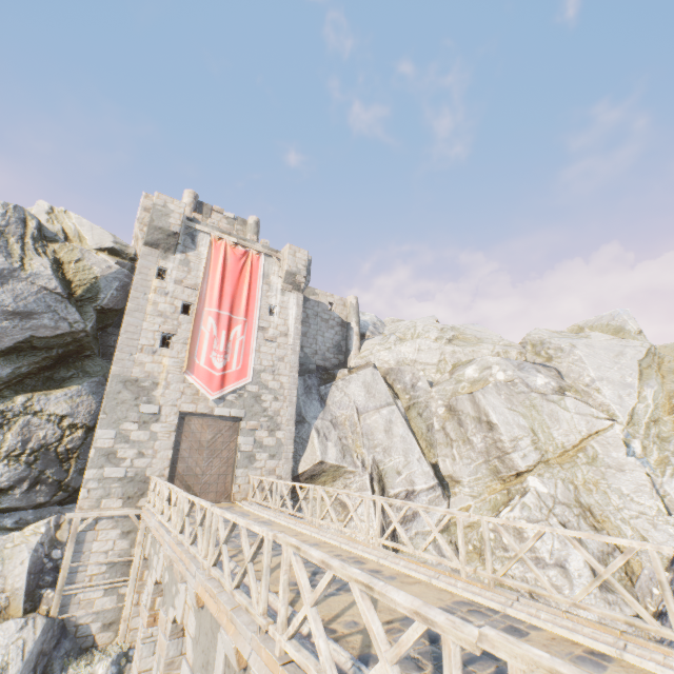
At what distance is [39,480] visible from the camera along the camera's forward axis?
13.4 meters

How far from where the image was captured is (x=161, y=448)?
1487 centimetres

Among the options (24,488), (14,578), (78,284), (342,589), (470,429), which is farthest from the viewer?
(470,429)

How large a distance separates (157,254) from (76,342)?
5.53 metres

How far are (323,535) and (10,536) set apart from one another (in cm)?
1212

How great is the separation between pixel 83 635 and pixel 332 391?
1544cm

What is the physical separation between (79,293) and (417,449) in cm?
1978

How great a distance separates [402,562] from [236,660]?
3.97 meters

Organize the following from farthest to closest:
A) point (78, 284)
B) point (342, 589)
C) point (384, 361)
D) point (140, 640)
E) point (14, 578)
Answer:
point (384, 361), point (78, 284), point (14, 578), point (140, 640), point (342, 589)

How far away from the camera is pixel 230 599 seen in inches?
211

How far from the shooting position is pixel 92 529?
42.3 ft

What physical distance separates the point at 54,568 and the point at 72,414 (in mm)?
5733

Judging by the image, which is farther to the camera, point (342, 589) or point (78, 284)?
point (78, 284)

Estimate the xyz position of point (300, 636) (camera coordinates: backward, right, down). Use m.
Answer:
(-4.45, -0.48, 3.95)

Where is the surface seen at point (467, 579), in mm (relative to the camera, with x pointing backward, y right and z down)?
(-6531, 2521, 4705)

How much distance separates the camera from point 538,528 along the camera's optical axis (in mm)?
5719

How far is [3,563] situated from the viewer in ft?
39.0

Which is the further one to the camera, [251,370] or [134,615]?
[251,370]

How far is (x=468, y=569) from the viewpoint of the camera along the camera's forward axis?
21.6 ft

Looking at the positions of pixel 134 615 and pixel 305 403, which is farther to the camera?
pixel 305 403

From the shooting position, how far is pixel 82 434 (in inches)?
578

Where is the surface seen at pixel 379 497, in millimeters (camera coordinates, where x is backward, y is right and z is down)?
(-8922, 1129, 4252)

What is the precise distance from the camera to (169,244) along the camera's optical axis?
17.2m
